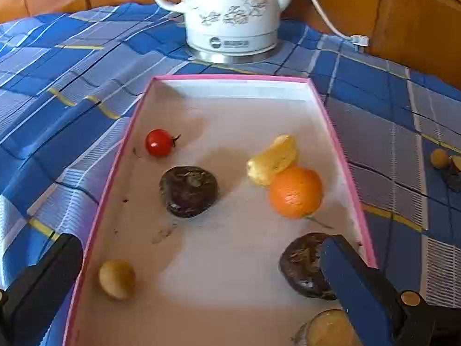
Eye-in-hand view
Calling sorted(objects, key=lambda o: o.y) on pixel coordinates with y pointing down, which is first, the cherry tomato at <159, 143> or the small tan fruit at <116, 278>?

The cherry tomato

Does reaching the cherry tomato at <159, 143> with the camera take a longer move than reaching the small tan fruit at <116, 278>?

Yes

Reading the photo left to right like a line of English text, do you come to the small tan fruit at <116, 278> before or after the photo's centre?

Before

